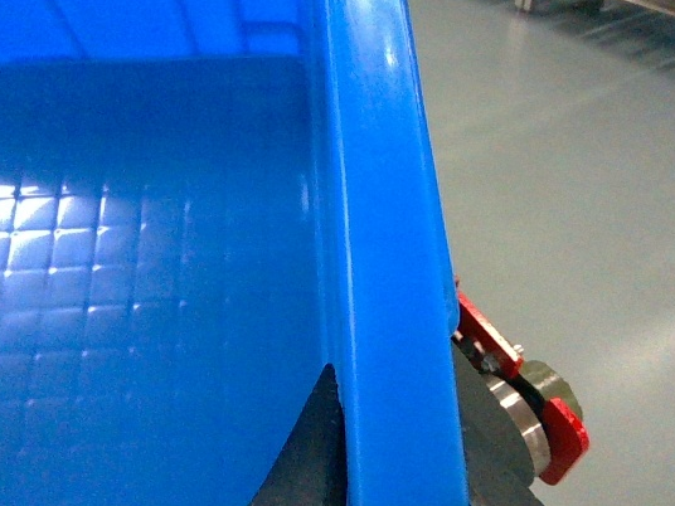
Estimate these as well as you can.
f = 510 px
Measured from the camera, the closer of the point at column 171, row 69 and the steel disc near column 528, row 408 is the point at column 171, row 69.
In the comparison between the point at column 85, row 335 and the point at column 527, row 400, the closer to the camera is the point at column 85, row 335.
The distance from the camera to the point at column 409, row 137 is 8.3 centimetres.
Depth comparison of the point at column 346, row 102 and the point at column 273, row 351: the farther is the point at column 273, row 351.
